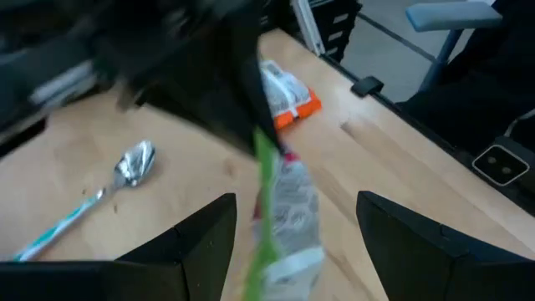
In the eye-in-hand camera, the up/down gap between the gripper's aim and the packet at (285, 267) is 4.5 centimeters down.
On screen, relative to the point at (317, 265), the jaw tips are higher.
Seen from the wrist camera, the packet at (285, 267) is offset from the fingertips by 0.2 centimeters left.
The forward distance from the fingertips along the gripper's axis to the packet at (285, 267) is 1.1 centimeters.
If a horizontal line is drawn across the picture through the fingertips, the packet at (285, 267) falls below it.
